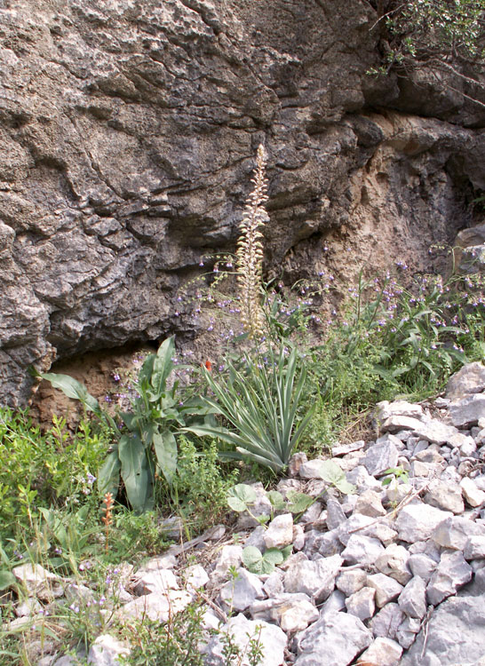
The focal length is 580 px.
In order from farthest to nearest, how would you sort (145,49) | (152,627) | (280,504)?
(145,49) > (280,504) > (152,627)

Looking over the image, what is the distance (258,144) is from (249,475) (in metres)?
2.24

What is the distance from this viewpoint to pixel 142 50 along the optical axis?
339 cm

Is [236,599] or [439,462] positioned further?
[439,462]

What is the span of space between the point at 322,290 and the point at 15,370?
88.2 inches

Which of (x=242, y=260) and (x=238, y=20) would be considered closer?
(x=242, y=260)

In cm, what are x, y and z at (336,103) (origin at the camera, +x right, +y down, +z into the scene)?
(68, -166, 421)

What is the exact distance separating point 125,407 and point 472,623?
8.44 ft

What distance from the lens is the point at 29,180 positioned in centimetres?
324

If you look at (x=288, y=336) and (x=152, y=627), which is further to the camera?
(x=288, y=336)

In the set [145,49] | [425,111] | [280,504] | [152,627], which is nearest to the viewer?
[152,627]

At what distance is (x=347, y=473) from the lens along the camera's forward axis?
2910mm

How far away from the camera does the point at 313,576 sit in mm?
2271

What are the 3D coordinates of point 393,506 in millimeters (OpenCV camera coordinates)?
(671, 769, 2580)

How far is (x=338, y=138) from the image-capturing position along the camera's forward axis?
4.33m

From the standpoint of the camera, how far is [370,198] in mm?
4867

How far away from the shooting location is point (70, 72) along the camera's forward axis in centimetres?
323

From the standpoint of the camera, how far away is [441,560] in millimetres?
2113

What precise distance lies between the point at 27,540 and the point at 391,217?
3756 mm

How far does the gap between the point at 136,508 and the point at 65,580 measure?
57 centimetres

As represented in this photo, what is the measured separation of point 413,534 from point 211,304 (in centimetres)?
238

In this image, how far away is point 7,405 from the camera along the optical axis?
11.1 ft

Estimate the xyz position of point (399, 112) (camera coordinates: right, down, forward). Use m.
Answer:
(1.29, -1.82, 4.79)
